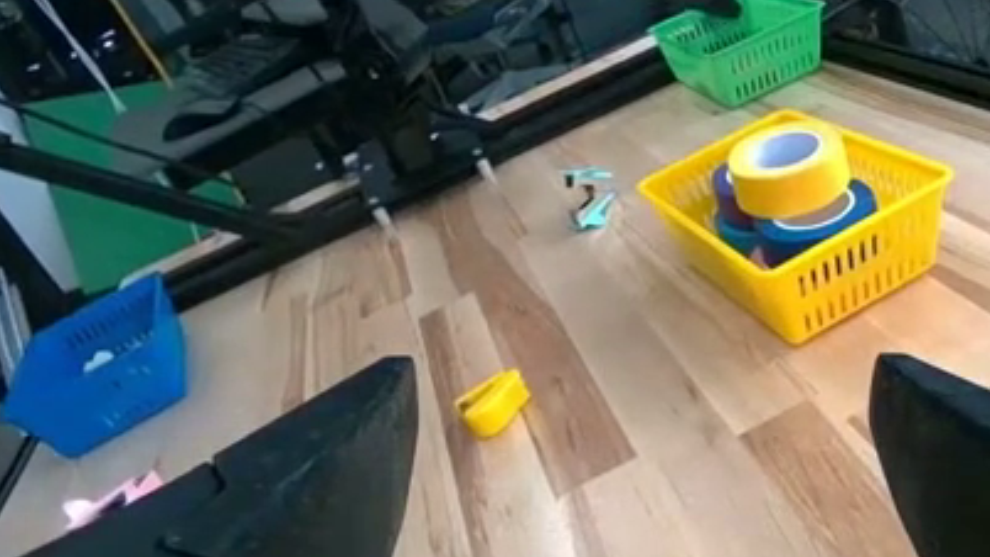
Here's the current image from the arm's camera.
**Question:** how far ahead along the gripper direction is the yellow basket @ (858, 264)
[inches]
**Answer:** 10.4 inches.

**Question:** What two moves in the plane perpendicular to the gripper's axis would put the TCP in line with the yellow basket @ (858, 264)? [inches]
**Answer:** Right: 4.9 inches; down: 3.4 inches.

